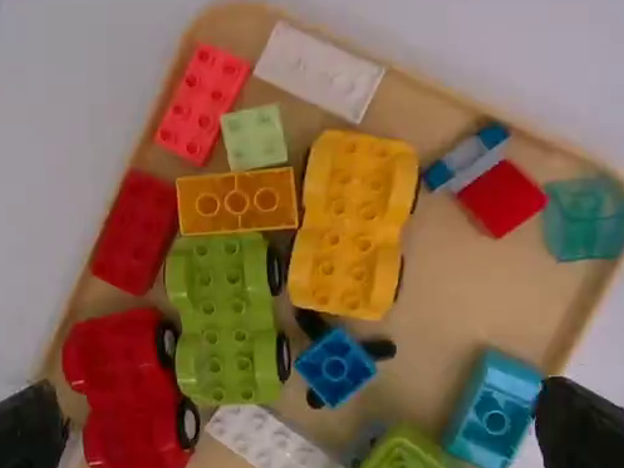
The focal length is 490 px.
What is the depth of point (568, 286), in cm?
26.7
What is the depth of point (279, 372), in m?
0.262
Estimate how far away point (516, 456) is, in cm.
27.9
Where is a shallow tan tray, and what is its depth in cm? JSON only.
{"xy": [487, 290], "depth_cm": 27.3}
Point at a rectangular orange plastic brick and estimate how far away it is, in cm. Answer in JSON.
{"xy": [239, 201], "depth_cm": 26.4}
